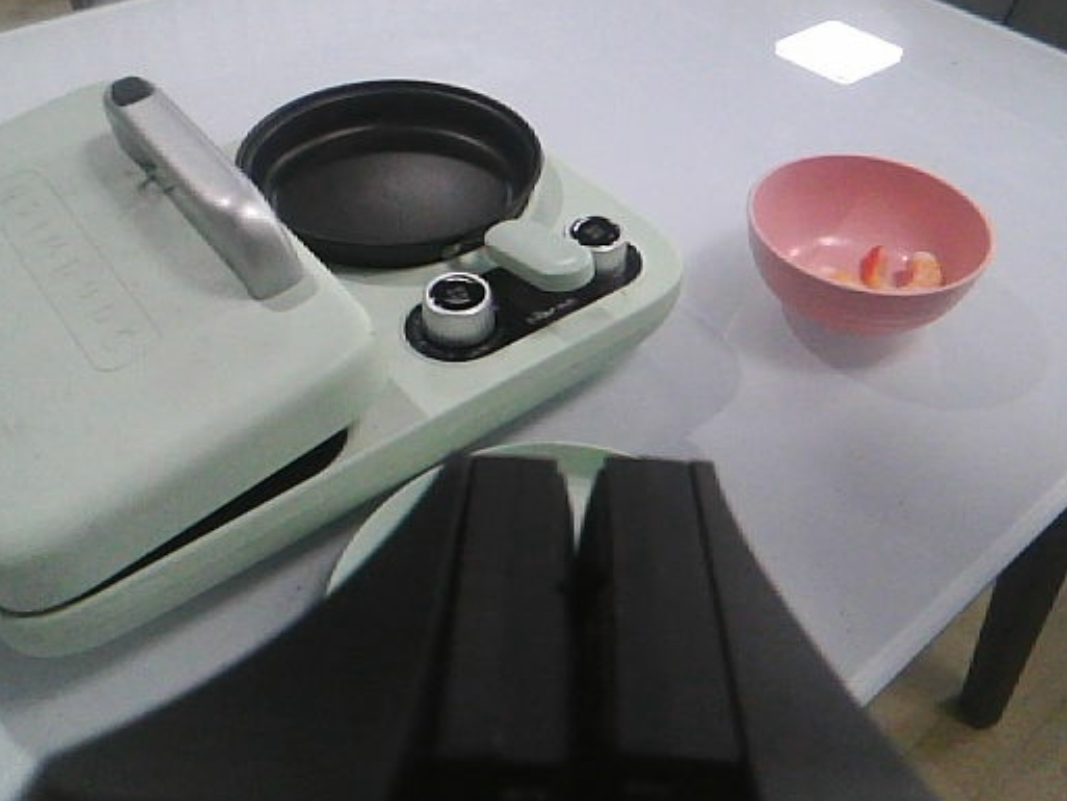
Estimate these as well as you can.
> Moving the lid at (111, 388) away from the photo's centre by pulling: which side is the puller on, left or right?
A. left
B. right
A
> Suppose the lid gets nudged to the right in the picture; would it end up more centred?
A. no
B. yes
B
